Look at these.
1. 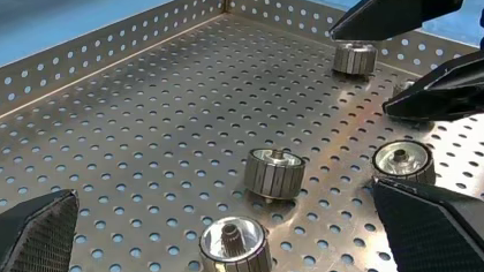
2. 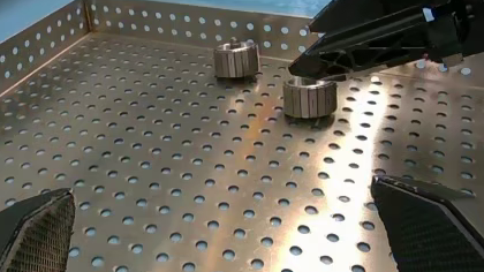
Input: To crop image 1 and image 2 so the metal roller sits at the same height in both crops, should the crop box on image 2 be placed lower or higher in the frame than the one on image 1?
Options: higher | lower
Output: higher
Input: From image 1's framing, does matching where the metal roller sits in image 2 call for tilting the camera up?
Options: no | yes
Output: no
